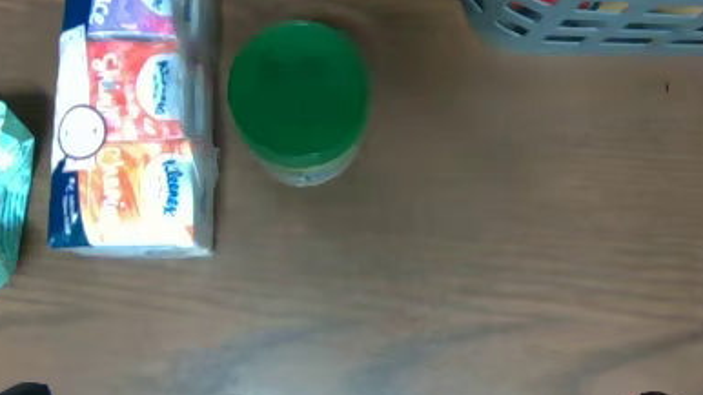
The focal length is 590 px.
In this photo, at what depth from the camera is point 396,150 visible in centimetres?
35.6

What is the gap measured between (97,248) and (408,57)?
209 mm

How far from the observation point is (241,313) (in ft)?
1.111

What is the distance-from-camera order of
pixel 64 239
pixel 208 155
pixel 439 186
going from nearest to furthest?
1. pixel 64 239
2. pixel 208 155
3. pixel 439 186

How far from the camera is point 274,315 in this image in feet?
1.113

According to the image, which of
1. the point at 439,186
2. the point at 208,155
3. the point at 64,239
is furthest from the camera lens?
the point at 439,186

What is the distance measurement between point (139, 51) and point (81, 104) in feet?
0.129

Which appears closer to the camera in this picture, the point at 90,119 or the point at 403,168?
the point at 90,119

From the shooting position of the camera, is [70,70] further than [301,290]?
No

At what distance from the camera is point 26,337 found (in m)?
0.332

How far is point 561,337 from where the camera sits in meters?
0.344

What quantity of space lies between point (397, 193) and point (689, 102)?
19.1 centimetres

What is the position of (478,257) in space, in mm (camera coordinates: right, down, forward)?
(74, 35, 349)

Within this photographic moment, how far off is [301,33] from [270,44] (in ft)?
0.050

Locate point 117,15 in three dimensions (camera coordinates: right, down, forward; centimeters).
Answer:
(-11.8, -9.2, 29.7)

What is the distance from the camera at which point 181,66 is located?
0.306 m

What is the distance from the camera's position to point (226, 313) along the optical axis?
1.110 ft

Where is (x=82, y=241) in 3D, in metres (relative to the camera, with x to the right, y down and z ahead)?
(-0.133, 0.022, 0.289)

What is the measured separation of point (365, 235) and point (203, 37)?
0.147m

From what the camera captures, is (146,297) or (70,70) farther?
(146,297)

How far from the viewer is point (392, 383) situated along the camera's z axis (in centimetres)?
33.7

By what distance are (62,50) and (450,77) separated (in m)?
0.218

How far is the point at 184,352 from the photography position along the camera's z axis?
33.4 centimetres
